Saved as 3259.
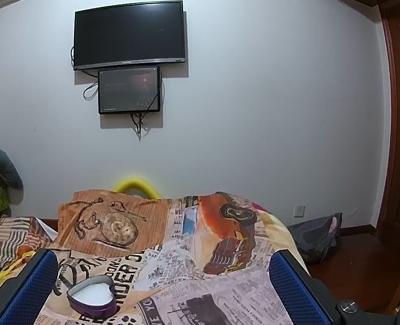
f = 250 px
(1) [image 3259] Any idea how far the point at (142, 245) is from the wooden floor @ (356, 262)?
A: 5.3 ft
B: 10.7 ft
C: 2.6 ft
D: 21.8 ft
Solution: A
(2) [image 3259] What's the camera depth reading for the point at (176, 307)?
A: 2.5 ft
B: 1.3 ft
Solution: B
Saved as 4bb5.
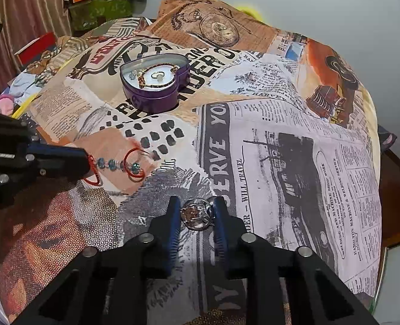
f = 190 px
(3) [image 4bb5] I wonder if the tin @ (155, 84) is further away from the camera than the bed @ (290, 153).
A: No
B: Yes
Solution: B
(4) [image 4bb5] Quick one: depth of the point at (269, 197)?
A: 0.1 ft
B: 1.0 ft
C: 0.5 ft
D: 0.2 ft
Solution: C
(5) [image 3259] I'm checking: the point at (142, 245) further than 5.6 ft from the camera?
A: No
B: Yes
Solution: A
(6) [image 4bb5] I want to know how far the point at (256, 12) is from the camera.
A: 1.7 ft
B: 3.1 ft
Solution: B
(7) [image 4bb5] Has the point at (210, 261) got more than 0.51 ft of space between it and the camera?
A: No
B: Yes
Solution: A
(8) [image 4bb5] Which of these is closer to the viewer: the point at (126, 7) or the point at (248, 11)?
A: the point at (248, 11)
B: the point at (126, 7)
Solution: A
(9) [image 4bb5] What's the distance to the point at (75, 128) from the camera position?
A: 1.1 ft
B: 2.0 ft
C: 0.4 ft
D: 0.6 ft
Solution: D
